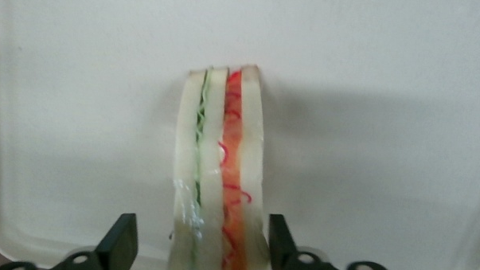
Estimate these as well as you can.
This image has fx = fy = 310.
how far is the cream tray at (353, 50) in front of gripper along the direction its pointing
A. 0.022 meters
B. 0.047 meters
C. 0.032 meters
B.
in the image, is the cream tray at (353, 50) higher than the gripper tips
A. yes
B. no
A.
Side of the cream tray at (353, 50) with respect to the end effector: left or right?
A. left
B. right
B.
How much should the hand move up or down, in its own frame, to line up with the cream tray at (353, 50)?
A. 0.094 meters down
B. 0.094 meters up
B.
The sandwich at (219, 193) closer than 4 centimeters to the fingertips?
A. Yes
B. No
A.
